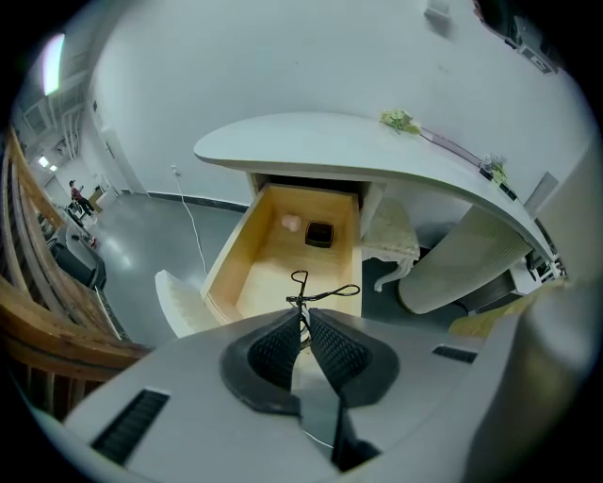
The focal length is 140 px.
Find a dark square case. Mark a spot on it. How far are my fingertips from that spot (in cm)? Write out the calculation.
Where the fingertips would meet: at (311, 305), depth ≈ 11.0 cm
Dark square case: at (319, 233), depth ≈ 33.9 cm
Forward = object depth − fingertip depth = 33.9 − 11.0 = 22.9 cm
Right of the fingertips ≈ 3.7 cm
Down from the fingertips ≈ -7.0 cm
Distance = √(forward² + right² + down²) = √(22.9² + 3.7² + (-7.0)²) = 24.2 cm
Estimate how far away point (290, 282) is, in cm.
28.5
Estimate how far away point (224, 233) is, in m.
1.085
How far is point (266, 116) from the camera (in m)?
0.394
